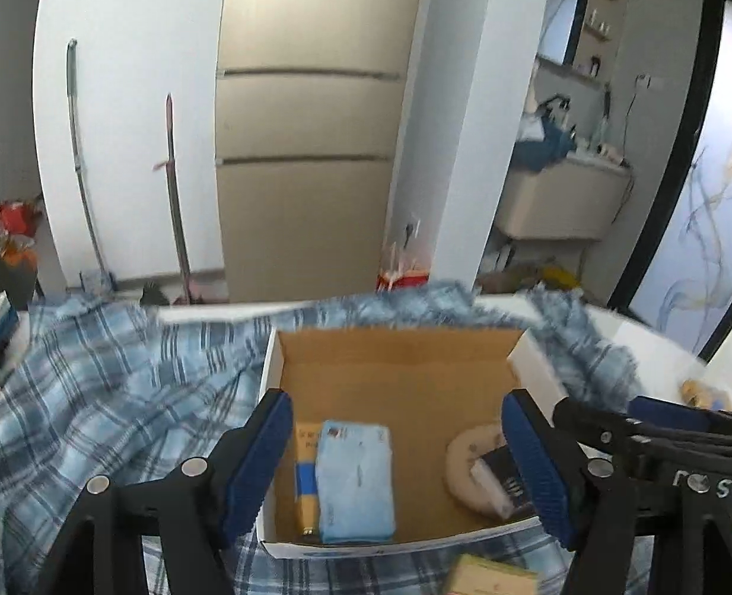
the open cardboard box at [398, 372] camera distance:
0.333 m
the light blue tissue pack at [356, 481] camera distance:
0.196 m
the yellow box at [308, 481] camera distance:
0.217 m
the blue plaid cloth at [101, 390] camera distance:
0.252 m
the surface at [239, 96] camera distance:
0.813 m
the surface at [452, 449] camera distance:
0.255 m
